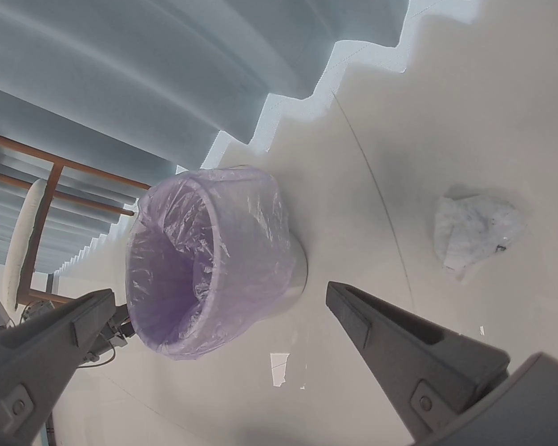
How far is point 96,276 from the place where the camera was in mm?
1030

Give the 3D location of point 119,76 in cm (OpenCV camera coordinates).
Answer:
(-33.6, -31.2, 35.4)

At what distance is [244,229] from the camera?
234 millimetres

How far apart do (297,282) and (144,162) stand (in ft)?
1.829

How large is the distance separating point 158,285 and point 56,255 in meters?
1.948

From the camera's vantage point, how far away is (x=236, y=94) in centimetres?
43.2

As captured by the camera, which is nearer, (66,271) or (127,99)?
(127,99)

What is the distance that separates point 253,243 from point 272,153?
1.061 ft

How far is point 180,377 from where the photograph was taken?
20.84 inches

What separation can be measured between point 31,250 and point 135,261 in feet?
1.092

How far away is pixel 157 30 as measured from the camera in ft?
0.861

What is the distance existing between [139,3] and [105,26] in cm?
7.1

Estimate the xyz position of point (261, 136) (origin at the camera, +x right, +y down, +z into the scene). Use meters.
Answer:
(-0.038, -0.210, 0.537)

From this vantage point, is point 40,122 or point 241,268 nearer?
point 241,268

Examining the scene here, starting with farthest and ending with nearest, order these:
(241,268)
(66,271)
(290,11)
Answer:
(66,271)
(290,11)
(241,268)

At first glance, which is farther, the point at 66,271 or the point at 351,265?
the point at 66,271

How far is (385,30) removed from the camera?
328 millimetres

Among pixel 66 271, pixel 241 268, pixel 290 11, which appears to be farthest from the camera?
pixel 66 271

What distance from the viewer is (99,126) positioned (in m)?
0.383

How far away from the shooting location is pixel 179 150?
55.6 cm

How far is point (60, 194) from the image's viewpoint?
2.035 feet

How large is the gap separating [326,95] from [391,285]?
376 mm

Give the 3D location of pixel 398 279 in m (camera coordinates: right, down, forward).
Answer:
(0.174, 0.083, 0.330)
